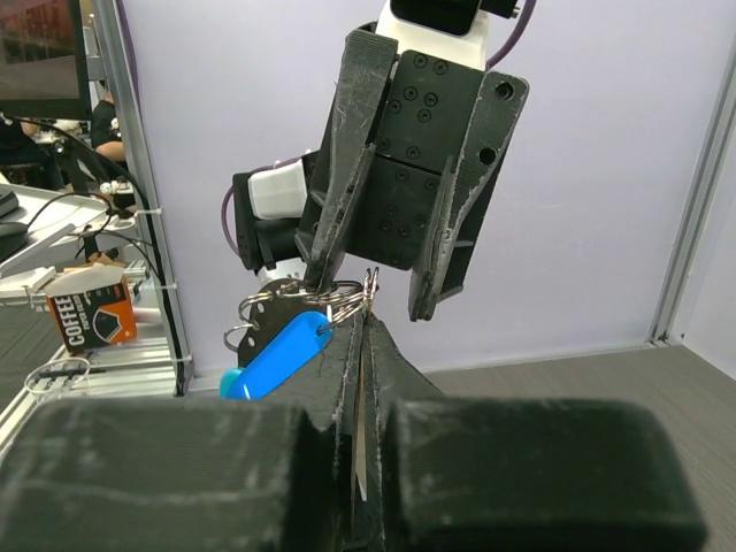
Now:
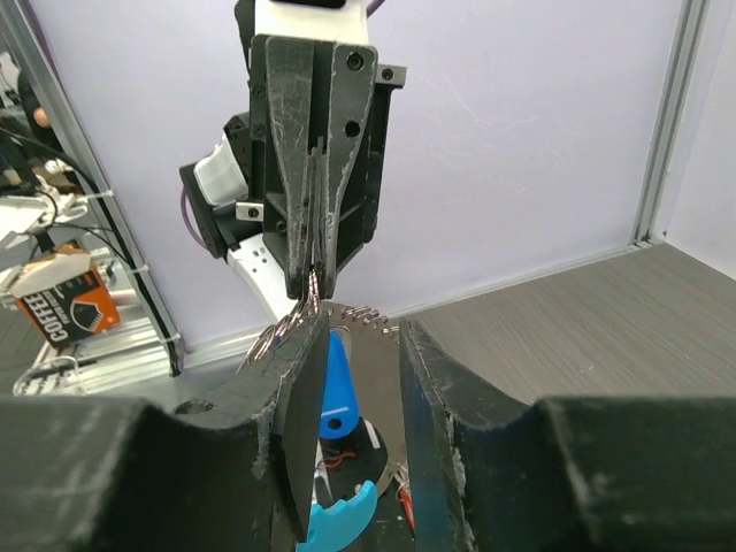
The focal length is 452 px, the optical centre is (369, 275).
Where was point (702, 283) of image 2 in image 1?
[717, 390]
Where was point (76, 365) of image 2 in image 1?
[87, 370]
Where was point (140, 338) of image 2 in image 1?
[152, 356]
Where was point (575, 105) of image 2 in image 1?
[602, 198]
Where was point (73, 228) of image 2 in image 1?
[118, 237]
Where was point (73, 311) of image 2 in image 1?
[95, 318]
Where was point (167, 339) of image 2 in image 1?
[178, 359]
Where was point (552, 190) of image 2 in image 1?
[572, 276]
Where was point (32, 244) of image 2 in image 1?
[79, 245]
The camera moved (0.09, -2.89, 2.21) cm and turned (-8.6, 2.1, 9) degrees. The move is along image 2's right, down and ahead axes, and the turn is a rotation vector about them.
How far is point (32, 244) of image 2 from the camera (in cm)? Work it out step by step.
In image 1: (79, 245)
Lens distortion: small
With the camera's turn undone = (79, 245) rotated by (8.6, -2.1, -9) degrees = (44, 224)
Shift in y = 224 - 244 = -20 px
Pixels from centre = 224 - 275 = -51 px
Depth = (focal length * move down - pixels from centre * move ahead) / shift = (452 * (-2.89) - (-51) * 2.21) / (-20) = (-1306.28 - (-112.71)) / (-20) = -1193.57 / (-20) = 59.7 cm
